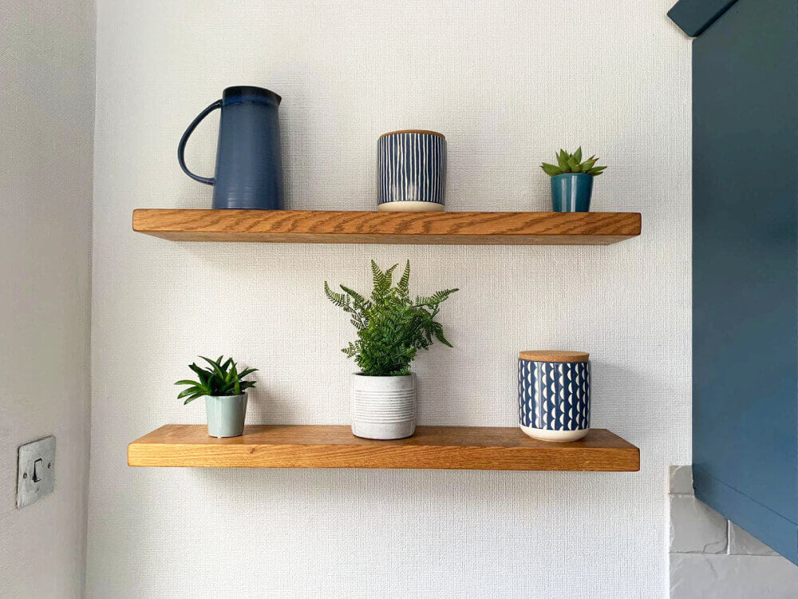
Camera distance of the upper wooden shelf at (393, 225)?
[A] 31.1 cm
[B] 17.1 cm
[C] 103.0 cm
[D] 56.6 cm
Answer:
[C] 103.0 cm
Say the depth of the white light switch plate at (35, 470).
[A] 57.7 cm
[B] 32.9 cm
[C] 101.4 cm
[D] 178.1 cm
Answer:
[C] 101.4 cm
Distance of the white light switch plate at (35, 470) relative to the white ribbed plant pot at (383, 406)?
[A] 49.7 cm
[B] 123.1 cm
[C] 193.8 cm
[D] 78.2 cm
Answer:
[A] 49.7 cm
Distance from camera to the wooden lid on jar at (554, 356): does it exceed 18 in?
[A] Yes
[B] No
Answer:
[A] Yes
